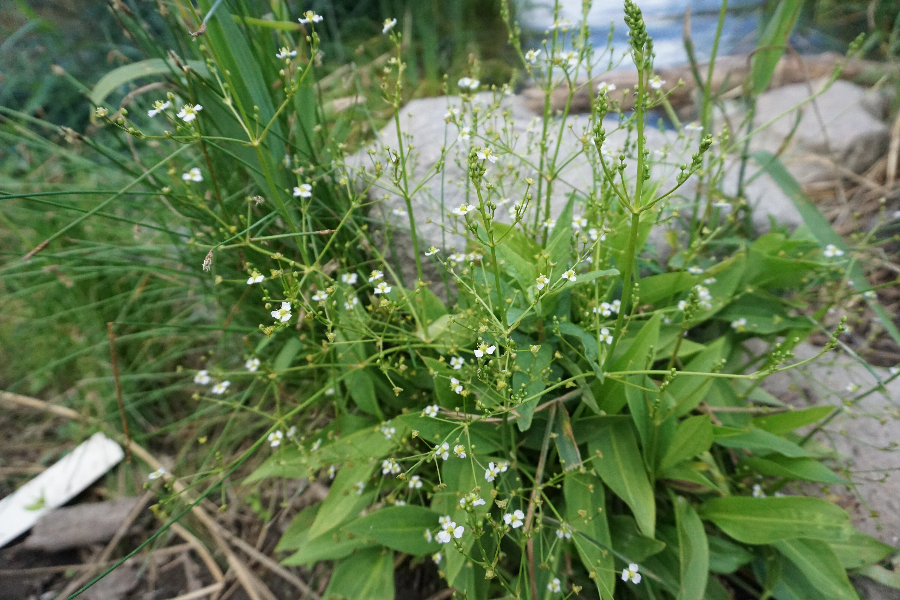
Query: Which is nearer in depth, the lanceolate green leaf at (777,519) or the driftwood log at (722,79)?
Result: That's the lanceolate green leaf.
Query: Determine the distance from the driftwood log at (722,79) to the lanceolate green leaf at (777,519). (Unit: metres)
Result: 0.901 m
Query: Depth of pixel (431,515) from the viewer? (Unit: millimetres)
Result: That's 521 mm.
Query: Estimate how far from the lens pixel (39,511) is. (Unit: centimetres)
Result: It's roughly 70.7 cm from the lens.
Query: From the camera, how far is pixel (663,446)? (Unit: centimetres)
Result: Its depth is about 51.1 cm.
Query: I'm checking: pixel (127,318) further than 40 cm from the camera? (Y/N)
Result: Y
